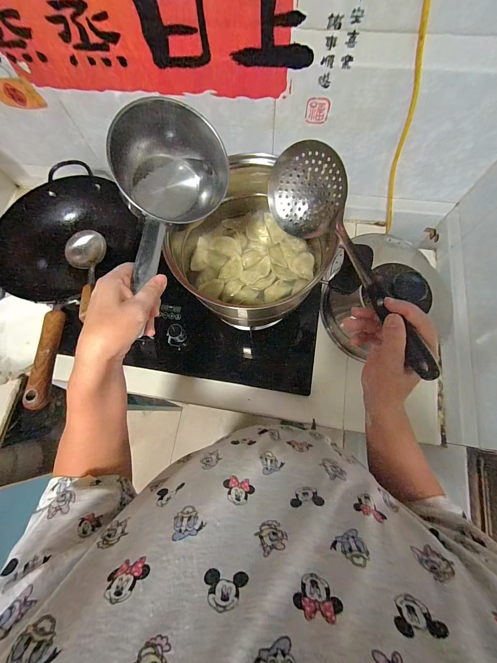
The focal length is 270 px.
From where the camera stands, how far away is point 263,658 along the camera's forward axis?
0.15m

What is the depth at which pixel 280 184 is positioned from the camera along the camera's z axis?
0.44 m

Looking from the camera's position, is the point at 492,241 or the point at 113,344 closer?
the point at 113,344

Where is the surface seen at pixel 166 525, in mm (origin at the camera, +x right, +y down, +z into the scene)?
(-69, 163, 229)

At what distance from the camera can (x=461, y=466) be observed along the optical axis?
0.54m

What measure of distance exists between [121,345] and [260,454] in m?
0.19

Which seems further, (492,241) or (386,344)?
(492,241)

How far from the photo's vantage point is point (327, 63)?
1.451 feet

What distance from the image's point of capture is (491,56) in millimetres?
405

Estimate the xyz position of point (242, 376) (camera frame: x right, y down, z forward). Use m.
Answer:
(-0.014, 0.111, 0.679)

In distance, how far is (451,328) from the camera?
62.1 cm

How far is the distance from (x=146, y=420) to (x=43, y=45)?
4.390 ft

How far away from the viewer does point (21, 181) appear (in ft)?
2.77

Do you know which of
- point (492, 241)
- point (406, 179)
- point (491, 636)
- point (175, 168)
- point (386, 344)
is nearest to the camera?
point (491, 636)

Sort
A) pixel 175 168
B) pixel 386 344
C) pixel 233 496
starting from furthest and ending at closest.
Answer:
pixel 175 168 > pixel 386 344 > pixel 233 496

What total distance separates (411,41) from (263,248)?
376mm

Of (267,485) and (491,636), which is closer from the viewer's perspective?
(491,636)

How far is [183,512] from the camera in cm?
23.9

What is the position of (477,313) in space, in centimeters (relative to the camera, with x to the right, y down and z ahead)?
(46.4, -3.7, 55.1)

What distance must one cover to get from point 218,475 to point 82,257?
631 millimetres

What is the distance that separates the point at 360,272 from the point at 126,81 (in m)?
0.57

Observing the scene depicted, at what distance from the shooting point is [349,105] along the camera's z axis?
494mm

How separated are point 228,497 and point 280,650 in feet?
0.35
